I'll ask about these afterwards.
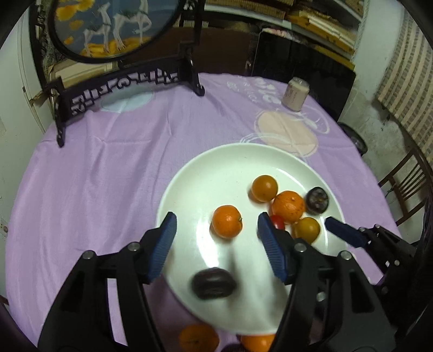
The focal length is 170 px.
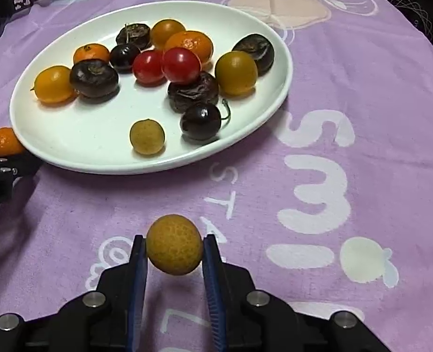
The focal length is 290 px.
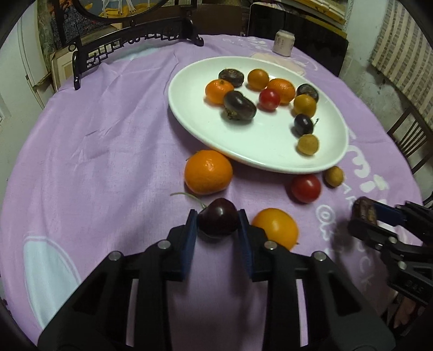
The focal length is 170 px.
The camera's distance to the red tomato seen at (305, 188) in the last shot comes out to 5 in.
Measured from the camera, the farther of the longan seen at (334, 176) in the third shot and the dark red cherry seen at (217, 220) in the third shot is the longan.
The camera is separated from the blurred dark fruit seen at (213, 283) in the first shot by 5 in.
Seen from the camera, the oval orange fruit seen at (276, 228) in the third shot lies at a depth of 4 in.
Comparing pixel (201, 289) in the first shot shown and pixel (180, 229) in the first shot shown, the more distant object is pixel (180, 229) in the first shot shown.
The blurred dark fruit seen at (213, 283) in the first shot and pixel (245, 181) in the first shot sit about 6 in from each other.
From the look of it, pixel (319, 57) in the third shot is 42 in from the camera.
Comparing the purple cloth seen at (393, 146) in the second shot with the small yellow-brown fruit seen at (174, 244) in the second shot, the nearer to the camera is the small yellow-brown fruit.
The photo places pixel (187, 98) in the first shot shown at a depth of 15 in.
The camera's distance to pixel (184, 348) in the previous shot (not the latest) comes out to 5 in.
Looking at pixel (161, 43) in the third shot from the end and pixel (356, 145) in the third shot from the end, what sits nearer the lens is pixel (161, 43) in the third shot from the end.
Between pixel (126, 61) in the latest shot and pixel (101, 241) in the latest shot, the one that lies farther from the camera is pixel (126, 61) in the latest shot.
